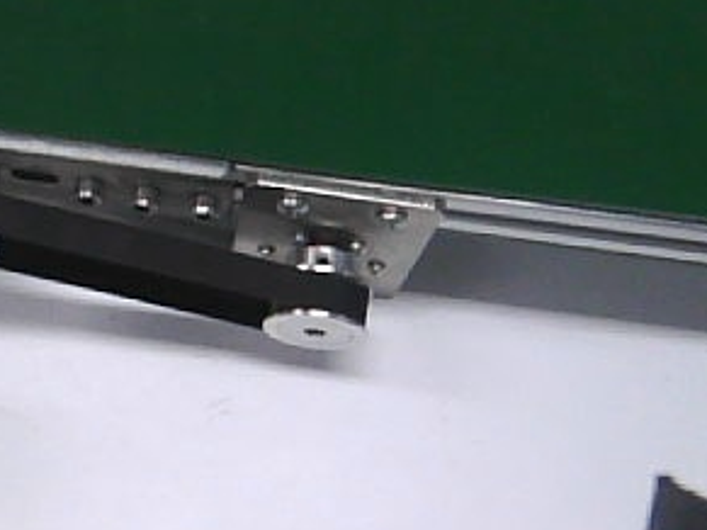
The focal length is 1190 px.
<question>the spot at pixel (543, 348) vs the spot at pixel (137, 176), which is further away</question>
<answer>the spot at pixel (543, 348)</answer>
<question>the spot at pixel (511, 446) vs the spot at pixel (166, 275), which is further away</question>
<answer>the spot at pixel (511, 446)</answer>
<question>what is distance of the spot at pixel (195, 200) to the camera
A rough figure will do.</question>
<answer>11 in</answer>
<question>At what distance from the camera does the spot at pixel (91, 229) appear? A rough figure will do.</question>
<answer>11 in</answer>
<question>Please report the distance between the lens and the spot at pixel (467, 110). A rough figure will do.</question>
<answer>12 in</answer>
